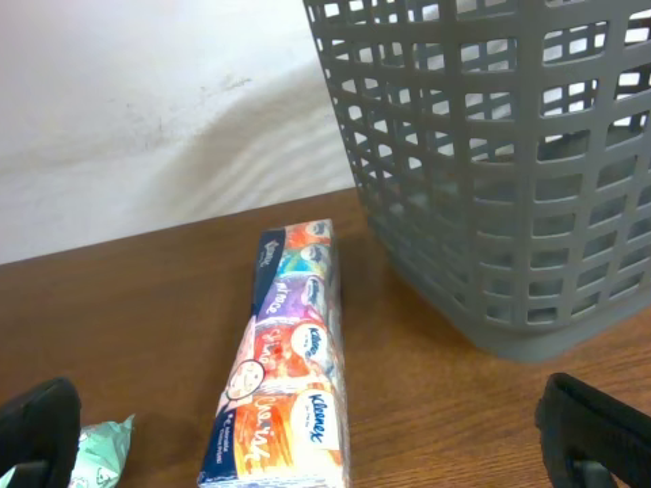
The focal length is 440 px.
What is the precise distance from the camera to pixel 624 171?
0.23 m

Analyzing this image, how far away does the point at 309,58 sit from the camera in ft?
1.79

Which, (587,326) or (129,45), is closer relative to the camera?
(587,326)

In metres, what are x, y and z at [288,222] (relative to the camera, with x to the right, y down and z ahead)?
(-0.049, -0.028, 0.577)

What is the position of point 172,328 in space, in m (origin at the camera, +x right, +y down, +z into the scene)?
(-0.147, 0.082, 0.424)

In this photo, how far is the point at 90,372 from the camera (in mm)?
391

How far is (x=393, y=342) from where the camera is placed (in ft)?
1.16

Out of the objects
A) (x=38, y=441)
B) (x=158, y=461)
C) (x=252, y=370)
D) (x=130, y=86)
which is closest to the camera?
(x=38, y=441)

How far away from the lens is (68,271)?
1.888ft

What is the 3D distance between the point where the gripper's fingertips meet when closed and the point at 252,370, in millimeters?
184

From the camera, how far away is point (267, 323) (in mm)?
304

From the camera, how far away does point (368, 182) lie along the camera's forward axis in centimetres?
36.9

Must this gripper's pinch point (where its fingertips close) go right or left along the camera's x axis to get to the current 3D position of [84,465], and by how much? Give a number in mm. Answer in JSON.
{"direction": "left", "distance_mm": 139}

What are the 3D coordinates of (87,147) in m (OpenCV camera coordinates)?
(-0.310, -0.126, 0.570)

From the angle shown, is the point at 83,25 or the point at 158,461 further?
the point at 83,25

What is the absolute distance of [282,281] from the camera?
346mm

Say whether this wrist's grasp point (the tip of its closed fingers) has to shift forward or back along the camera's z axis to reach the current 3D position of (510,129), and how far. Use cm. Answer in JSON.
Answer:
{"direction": "forward", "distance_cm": 10.3}

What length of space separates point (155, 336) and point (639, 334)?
15.81 inches

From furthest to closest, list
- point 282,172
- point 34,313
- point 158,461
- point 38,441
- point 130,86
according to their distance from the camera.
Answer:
1. point 282,172
2. point 130,86
3. point 34,313
4. point 158,461
5. point 38,441

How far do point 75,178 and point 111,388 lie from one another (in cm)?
34.1

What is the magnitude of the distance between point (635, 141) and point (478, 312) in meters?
0.14

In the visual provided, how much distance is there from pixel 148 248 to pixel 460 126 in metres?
0.48

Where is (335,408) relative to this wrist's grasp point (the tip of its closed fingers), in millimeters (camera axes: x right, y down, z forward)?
(7, 57, 148)

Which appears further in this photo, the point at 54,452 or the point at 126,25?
the point at 126,25

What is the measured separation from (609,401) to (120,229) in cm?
65.2

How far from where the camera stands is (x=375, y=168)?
0.34m

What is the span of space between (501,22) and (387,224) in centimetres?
21.1
